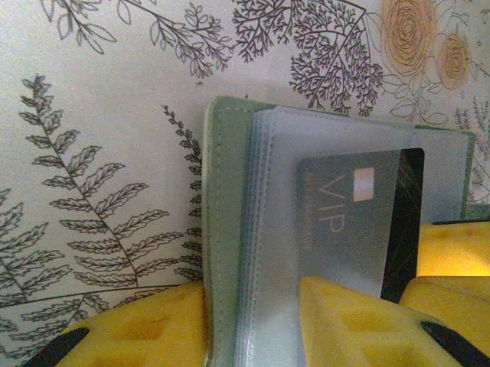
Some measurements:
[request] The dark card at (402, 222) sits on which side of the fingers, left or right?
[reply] Right
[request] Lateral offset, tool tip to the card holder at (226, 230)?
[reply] Left by 0.8cm
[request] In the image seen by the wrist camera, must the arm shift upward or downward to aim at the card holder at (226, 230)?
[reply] Up
